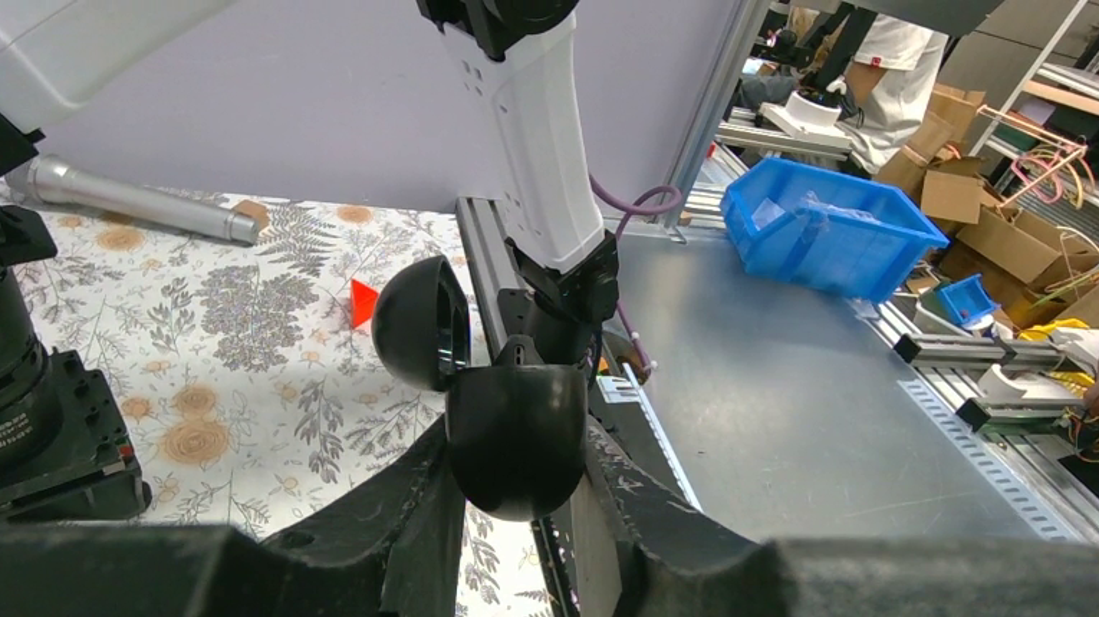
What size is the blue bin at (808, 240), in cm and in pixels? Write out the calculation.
Physical size ≈ 26.1 cm
Edge pixels: (721, 205), (922, 254)
Size in pixels = √((922 − 721)² + (254 − 205)²) = 207 px
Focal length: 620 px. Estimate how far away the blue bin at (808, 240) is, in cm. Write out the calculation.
Depth = focal length × physical size / size in pixels = 620 × 26.1 / 207 = 78.2 cm
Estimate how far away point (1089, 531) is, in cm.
57.8
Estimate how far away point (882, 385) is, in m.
0.691
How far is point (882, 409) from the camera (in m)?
0.655
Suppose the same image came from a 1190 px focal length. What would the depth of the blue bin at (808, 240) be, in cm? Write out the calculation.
Depth = focal length × physical size / size in pixels = 1190 × 26.1 / 207 = 150.0 cm
